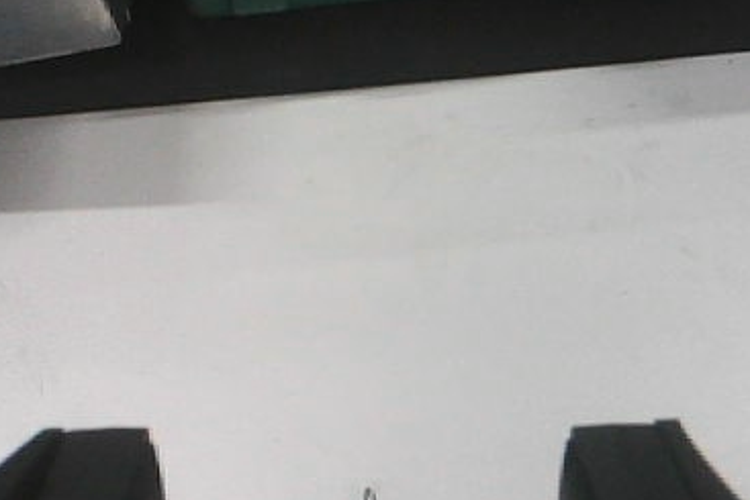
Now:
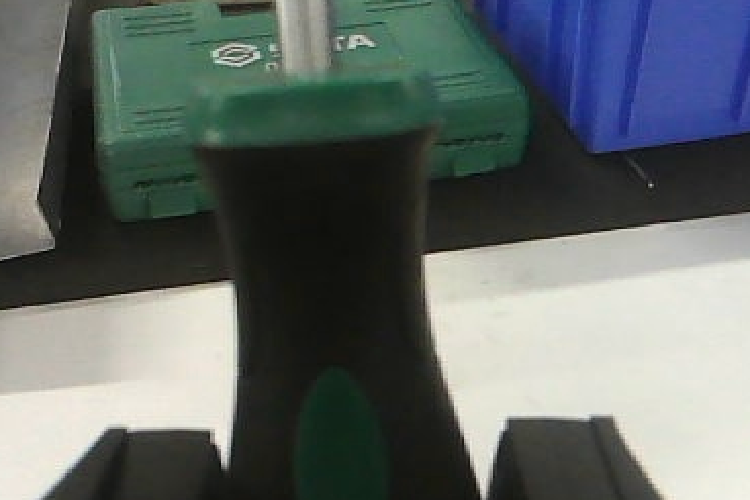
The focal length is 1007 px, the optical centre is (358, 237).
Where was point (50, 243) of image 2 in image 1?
[114, 38]
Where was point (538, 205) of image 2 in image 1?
[701, 14]
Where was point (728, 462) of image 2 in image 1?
out of view
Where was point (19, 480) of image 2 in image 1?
[81, 312]
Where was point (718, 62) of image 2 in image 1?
out of view
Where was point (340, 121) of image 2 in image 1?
moved
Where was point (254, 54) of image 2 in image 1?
out of view
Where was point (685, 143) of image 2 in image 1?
out of view
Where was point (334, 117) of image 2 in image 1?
moved
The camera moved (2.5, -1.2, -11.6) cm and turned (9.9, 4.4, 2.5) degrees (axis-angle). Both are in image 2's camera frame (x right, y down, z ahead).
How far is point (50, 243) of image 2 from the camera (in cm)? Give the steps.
In image 1: (114, 38)
Lens distortion: small
With the camera's turn undone = (114, 38) rotated by (-9.9, -4.4, -2.5) degrees = (31, 225)
Shift in x = 31 - 50 = -19 px
Pixels from centre = 31 - 358 = -327 px
Depth = (focal length * move right - pixels from centre * move ahead) / shift = (1007 * 2.5 - (-327) * (-11.6)) / (-19) = (2517.5 - 3793.2) / (-19) = -1275.7 / (-19) = 67.1 cm
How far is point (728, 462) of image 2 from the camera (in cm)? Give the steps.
In image 1: out of view, so can't triangulate
Depth ~ 63.6 cm
